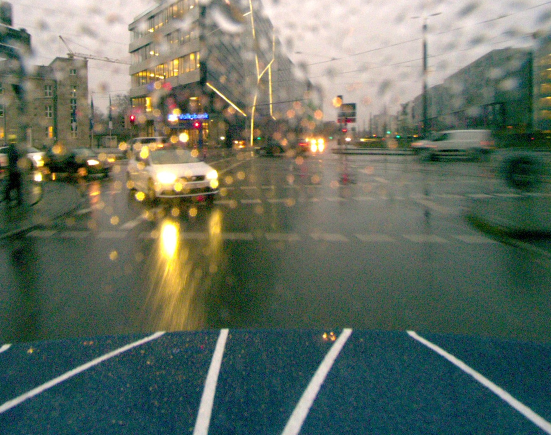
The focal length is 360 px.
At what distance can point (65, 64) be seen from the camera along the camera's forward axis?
53474 millimetres

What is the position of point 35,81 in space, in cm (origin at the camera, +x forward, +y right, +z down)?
(5229, -3940, -2185)

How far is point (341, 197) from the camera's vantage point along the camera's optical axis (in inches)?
408

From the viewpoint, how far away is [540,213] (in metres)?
7.80

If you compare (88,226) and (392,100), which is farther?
(392,100)

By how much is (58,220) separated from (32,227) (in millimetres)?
757

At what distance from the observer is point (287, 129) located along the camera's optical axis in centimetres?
6902

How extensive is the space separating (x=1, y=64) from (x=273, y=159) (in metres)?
55.5

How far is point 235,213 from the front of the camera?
27.8 ft

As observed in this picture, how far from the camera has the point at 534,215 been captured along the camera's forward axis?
24.4 feet

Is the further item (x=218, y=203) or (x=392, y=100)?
(x=392, y=100)

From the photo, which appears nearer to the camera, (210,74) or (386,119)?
(210,74)

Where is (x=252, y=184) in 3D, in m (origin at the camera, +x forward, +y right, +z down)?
(13.08, -0.88, -1.19)

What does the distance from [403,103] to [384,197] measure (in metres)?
29.0

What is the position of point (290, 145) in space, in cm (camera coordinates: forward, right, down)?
(2919, 116, -575)

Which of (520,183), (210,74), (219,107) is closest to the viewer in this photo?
(520,183)

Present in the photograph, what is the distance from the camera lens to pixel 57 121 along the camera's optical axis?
4787 centimetres

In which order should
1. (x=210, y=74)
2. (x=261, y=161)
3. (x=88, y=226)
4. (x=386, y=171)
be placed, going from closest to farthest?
(x=88, y=226) → (x=386, y=171) → (x=261, y=161) → (x=210, y=74)

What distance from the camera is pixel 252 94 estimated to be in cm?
5831

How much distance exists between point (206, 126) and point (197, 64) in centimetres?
1339

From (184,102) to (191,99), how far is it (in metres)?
1.23

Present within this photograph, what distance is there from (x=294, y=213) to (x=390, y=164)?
1408 cm

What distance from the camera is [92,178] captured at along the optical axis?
53.5 ft
